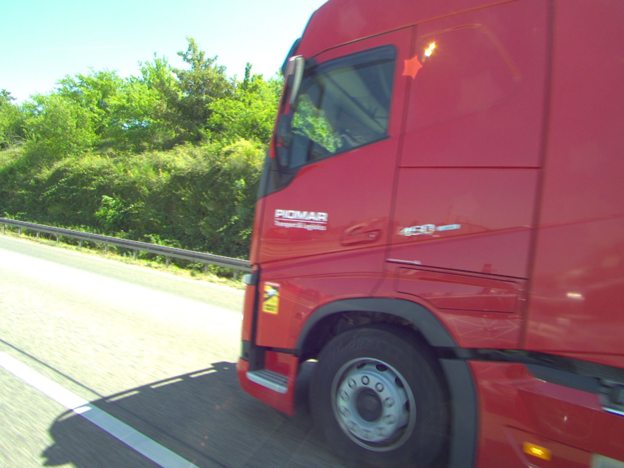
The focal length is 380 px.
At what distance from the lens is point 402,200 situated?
2542mm

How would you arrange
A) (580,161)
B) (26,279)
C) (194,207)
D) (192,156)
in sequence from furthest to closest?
1. (192,156)
2. (194,207)
3. (26,279)
4. (580,161)

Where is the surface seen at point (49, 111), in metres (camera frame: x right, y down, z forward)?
(-18.08, -8.12, 26.68)

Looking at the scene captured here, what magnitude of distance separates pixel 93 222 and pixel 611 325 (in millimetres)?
23551

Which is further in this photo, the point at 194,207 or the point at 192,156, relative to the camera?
the point at 192,156

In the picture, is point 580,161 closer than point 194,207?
Yes

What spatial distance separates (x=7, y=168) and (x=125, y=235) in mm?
16340

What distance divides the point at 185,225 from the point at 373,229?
16.1 meters

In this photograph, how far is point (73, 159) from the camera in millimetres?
24374

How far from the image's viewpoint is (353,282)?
2691mm

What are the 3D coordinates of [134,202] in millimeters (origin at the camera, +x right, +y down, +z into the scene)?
(-9190, -1563, 19923)

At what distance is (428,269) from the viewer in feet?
7.96

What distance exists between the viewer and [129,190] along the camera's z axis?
2039 cm

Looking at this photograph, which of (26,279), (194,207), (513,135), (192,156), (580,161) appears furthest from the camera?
(192,156)

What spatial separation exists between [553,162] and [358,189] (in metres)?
1.17

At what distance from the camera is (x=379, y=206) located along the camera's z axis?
261 centimetres

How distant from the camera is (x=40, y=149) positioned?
2817 cm

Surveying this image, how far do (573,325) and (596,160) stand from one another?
33.0 inches

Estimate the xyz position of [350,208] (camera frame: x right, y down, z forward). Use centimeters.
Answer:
(27, -17, 275)

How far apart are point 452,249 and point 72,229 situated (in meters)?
22.8

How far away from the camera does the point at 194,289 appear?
394 inches

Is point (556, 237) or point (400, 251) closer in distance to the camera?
point (556, 237)

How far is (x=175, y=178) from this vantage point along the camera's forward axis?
18721 millimetres
